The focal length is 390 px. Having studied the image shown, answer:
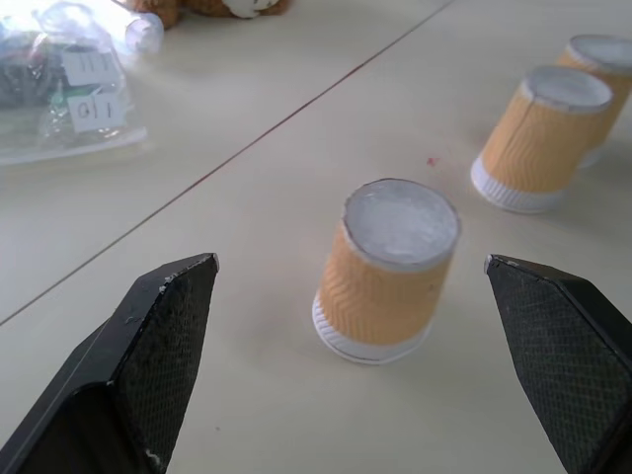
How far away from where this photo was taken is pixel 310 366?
8.77 inches

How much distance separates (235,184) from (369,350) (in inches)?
6.71

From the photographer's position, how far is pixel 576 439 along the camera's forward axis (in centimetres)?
6.7

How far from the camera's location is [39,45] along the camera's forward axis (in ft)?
1.125

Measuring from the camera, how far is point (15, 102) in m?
0.339

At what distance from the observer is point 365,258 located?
0.164m

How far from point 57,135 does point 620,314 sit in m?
0.393

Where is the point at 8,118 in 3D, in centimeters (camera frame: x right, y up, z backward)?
(-26.9, 10.5, -33.6)

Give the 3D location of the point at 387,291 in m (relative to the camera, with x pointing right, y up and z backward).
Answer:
(0.032, -0.024, -0.172)

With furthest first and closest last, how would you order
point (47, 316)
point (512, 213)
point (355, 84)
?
point (355, 84) → point (512, 213) → point (47, 316)

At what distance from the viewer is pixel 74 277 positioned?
25.5 cm

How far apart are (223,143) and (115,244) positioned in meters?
0.126

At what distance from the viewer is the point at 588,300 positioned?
0.069m

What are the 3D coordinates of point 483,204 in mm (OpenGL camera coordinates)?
(130, 26, -301)

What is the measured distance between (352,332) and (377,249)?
0.059 m

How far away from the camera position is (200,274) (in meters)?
0.091

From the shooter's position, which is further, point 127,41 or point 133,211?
point 127,41

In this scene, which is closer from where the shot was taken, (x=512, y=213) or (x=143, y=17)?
(x=512, y=213)

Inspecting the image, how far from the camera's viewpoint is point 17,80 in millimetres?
334

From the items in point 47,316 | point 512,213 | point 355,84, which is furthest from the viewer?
point 355,84

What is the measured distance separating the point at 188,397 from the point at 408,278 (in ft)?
0.360

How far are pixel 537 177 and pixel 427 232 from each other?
0.507 feet

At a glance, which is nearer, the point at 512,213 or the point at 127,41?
the point at 512,213
